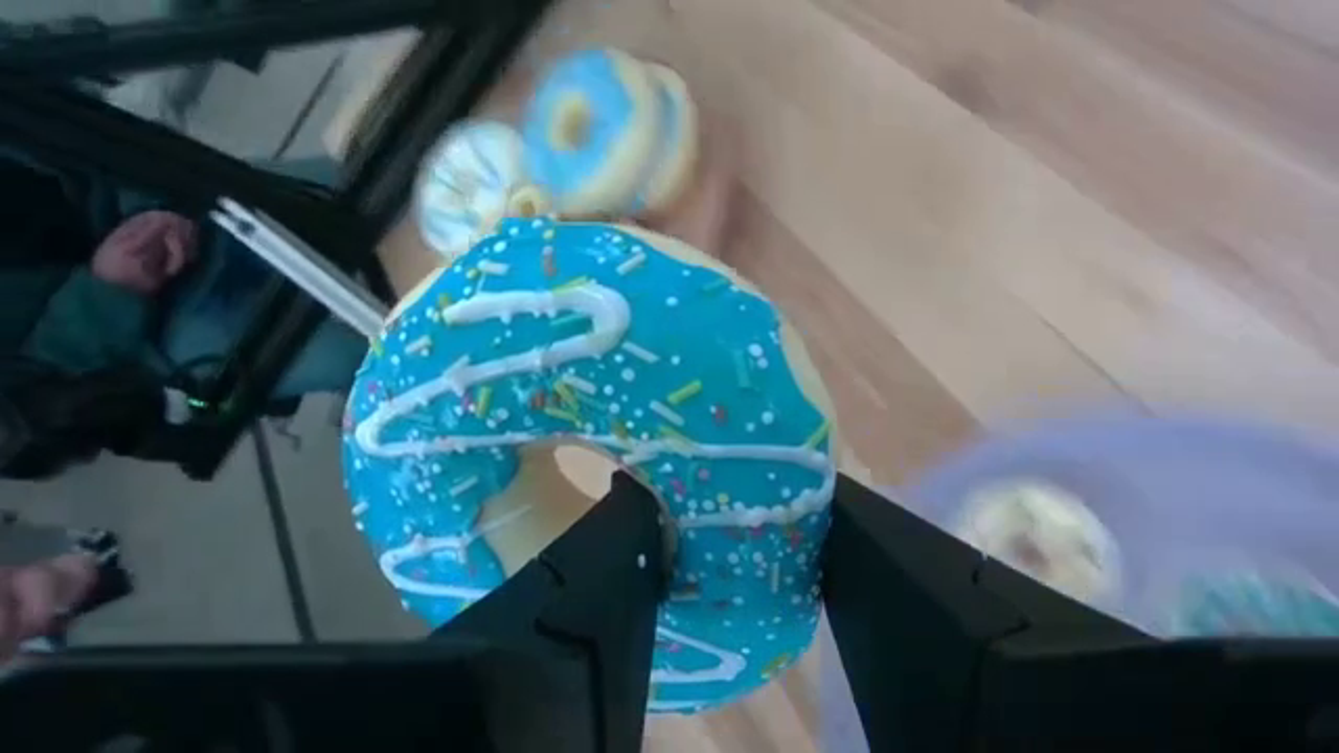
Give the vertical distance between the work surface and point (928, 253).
It's 0 in up.
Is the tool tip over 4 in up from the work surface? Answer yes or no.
Yes
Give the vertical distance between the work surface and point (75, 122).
Its height is 7 in.
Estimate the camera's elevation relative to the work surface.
The camera is at 11 in.
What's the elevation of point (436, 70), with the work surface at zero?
It's 1 in up.
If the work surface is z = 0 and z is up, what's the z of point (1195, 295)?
It's 0 in up.
